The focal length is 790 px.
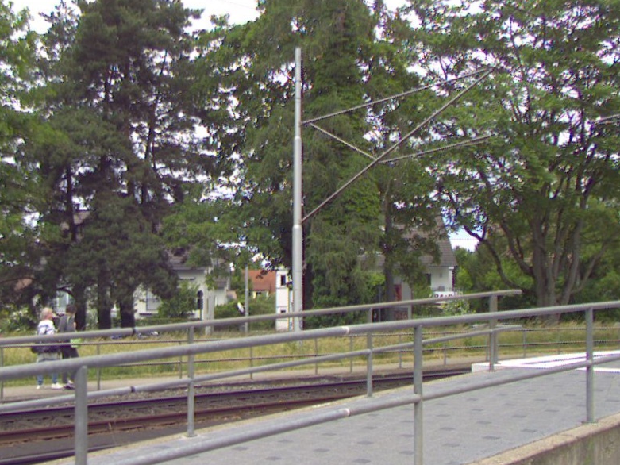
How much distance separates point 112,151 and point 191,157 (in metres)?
4.19

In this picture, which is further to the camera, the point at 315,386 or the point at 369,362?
the point at 369,362

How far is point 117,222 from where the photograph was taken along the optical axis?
31.4 m

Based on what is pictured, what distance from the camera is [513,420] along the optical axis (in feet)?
21.2

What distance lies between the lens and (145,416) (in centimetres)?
1131

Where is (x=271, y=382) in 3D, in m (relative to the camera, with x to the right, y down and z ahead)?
(-0.83, 3.09, 16.93)

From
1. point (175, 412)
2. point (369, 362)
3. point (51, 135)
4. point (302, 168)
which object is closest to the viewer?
point (175, 412)

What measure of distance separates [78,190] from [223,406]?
905 inches

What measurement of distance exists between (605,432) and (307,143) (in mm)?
22903

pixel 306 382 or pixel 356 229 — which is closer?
pixel 306 382

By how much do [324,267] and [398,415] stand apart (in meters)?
23.0

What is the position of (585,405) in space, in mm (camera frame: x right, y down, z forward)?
(2247, 1412, 7090)

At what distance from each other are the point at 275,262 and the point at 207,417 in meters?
25.8

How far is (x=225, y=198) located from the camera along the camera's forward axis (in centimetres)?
3337

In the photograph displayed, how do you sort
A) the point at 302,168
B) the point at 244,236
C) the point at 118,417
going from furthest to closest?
the point at 244,236
the point at 302,168
the point at 118,417

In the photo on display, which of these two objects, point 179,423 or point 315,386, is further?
point 315,386

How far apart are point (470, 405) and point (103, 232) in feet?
85.7

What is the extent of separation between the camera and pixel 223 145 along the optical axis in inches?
1582

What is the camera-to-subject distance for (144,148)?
118ft

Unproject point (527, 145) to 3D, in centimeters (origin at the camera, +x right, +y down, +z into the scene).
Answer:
(779, -302, 3182)

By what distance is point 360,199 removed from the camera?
1149 inches

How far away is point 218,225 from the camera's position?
30.5 metres

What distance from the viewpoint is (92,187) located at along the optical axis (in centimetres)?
3270
